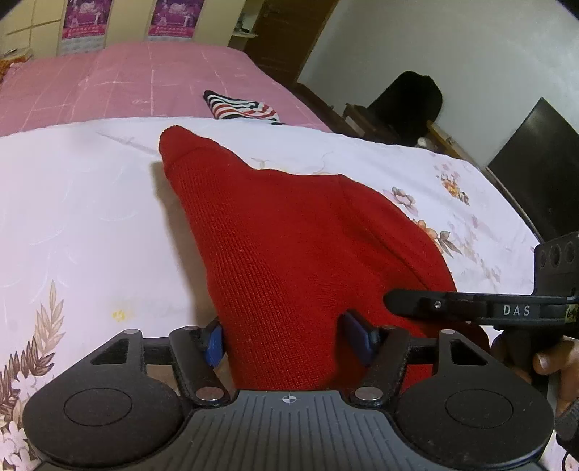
- Give the pixel coordinates of the white floral bedsheet.
- column 91, row 203
- At which pixel can you see a pink quilted bedspread, and how far away, in m?
- column 127, row 80, 0.722 meters
- What's the extra depth of the surface at column 523, row 242 beyond the surface at column 244, row 239?
- Approximately 0.365 meters
- Locate a red knitted garment with one point.
- column 290, row 246
- Depth estimate for the surface at column 375, row 129, please.
- Approximately 1.805 meters
